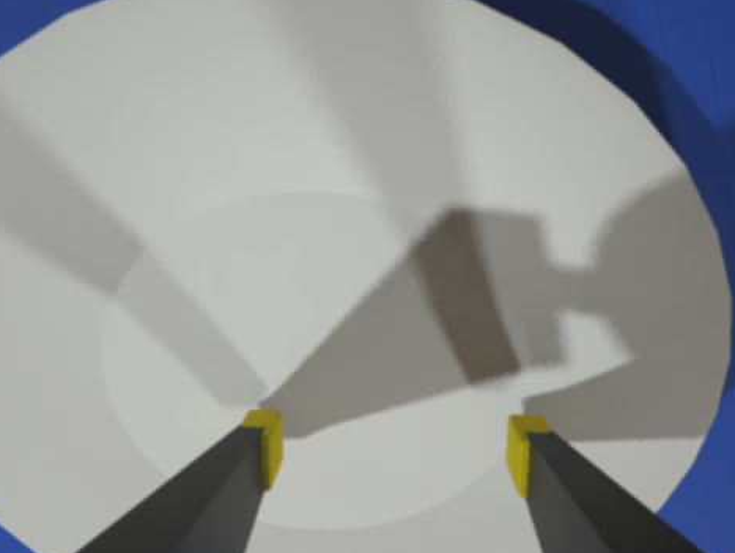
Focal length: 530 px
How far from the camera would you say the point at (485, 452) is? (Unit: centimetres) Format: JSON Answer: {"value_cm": 16.9}
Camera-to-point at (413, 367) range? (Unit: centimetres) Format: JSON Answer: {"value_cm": 15.3}
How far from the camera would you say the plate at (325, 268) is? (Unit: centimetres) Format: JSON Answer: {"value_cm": 13.8}
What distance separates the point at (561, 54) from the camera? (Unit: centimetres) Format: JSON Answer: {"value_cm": 10.1}
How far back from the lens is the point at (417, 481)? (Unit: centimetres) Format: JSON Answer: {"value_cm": 17.5}
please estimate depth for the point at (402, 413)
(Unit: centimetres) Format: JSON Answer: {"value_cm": 16.1}
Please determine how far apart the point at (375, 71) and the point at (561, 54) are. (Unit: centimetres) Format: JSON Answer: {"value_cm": 3.5}
